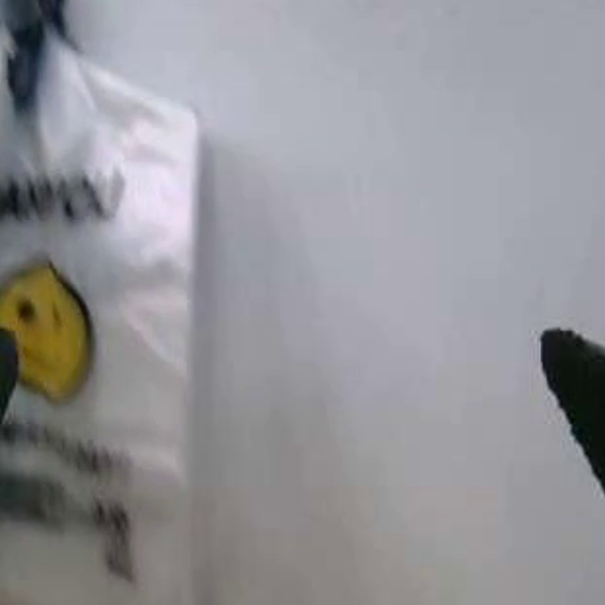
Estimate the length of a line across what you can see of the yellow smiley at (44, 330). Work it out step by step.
Physical size ≈ 10.4 cm
Edges: (12, 275), (78, 387)
Apparent size = √((78 − 12)² + (387 − 275)²) = 130 px
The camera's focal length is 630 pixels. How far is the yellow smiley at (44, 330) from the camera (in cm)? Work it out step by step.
Distance from the camera = focal length × physical size / apparent size = 630 × 10.4 / 130 = 50.4 cm
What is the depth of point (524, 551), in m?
0.503
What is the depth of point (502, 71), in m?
0.469
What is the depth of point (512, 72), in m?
0.469
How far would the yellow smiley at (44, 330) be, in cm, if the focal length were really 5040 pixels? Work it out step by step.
Distance from the camera = focal length × physical size / apparent size = 5040 × 10.4 / 130 = 403.2 cm
